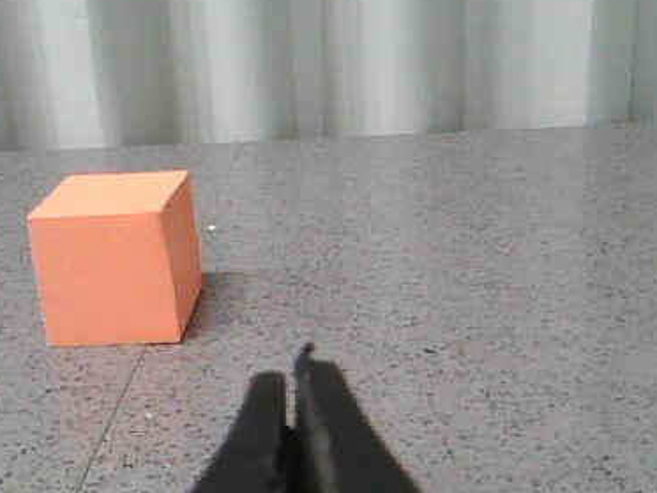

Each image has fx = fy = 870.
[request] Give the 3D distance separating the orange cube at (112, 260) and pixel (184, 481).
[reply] 11.6 centimeters
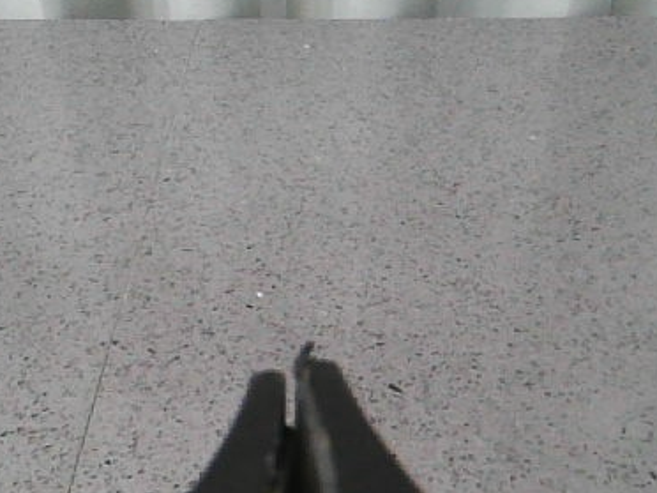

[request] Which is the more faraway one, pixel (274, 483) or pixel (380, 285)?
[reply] pixel (380, 285)
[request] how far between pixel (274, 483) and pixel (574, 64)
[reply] 55.5 centimeters
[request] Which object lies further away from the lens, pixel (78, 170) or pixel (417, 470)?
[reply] pixel (78, 170)
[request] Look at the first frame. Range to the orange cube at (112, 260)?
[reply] 37.4 centimeters
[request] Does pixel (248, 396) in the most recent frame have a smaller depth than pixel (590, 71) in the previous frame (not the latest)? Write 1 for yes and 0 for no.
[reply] 1
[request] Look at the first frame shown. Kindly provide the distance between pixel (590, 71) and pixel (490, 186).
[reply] 18.8 centimeters
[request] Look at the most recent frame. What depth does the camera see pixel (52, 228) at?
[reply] 44.4 centimeters
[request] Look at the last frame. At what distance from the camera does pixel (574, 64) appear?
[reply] 59.4 centimeters
